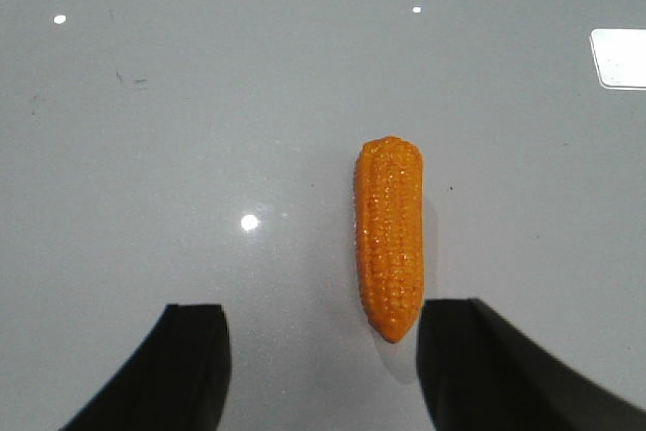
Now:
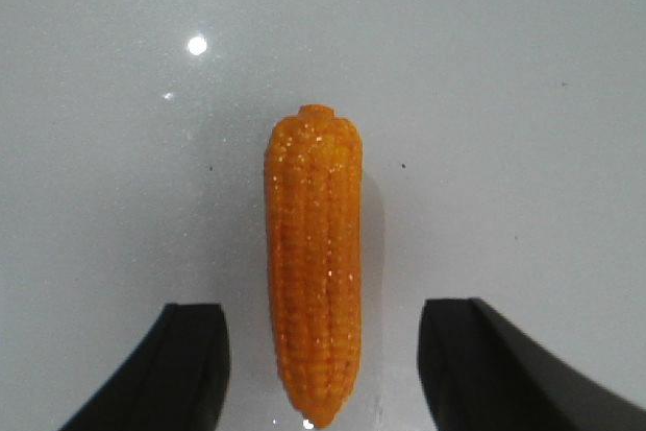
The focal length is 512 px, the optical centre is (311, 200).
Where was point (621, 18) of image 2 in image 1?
[604, 105]
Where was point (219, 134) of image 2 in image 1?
[319, 165]
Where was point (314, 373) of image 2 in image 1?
[390, 290]
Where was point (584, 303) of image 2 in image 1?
[598, 282]
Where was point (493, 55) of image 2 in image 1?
[513, 124]
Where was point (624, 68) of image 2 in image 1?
[610, 134]
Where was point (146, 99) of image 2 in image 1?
[270, 144]
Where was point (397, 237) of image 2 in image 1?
[449, 232]
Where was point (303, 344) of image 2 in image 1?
[383, 271]
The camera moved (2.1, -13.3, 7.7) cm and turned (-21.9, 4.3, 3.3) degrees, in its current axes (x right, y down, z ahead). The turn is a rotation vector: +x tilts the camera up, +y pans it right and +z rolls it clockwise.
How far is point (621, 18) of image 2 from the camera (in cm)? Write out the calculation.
Match in image 1: (604, 105)
Lens distortion: small
Corrected for the turn = (604, 105) rotated by (21.9, -4.3, -3.3) degrees = (586, -135)
Disparity in y = -135 - 18 = -153 px
Pixels from centre = -135 - 200 = -335 px
Depth = (focal length * move down - pixels from centre * move ahead) / disparity = (512 * (-13.3) - (-335) * 7.7) / (-153) = (-6809.6 - (-2579.5)) / (-153) = -4230.1 / (-153) = 27.6 cm
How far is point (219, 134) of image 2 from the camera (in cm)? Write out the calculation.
Match in image 1: (319, 165)
Lens distortion: small
Corrected for the turn = (319, 165) rotated by (21.9, -4.3, -3.3) degrees = (270, -47)
Disparity in y = -47 - 134 = -181 px
Pixels from centre = -47 - 200 = -247 px
Depth = (focal length * move down - pixels from centre * move ahead) / disparity = (512 * (-13.3) - (-247) * 7.7) / (-181) = (-6809.6 - (-1901.9)) / (-181) = -4907.7 / (-181) = 27.1 cm
